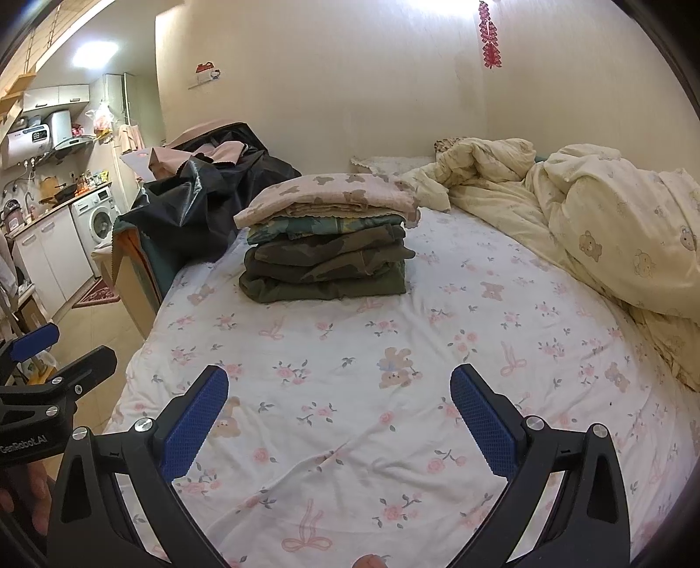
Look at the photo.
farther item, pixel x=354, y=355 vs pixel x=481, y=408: pixel x=354, y=355
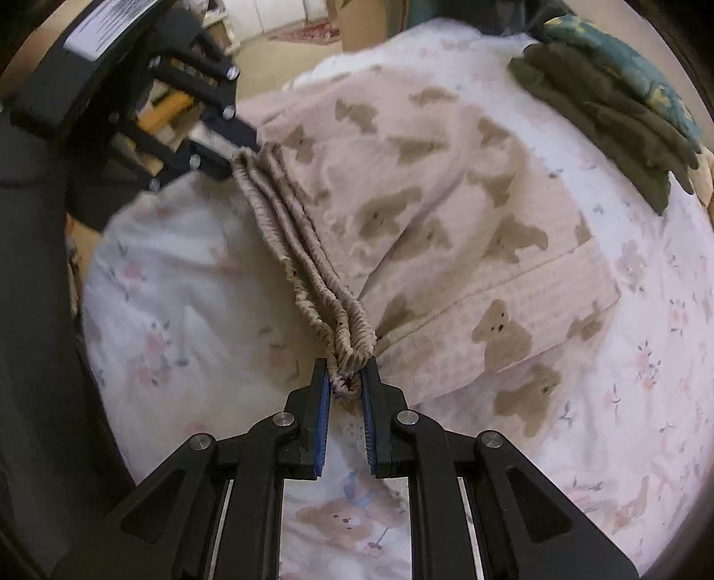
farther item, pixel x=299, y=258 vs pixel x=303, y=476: pixel x=299, y=258
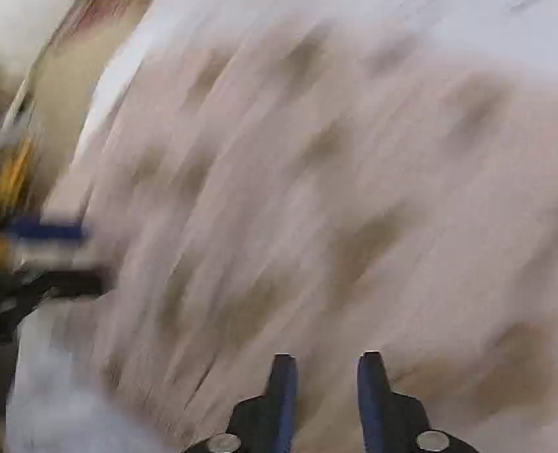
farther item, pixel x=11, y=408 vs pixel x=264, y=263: pixel x=11, y=408
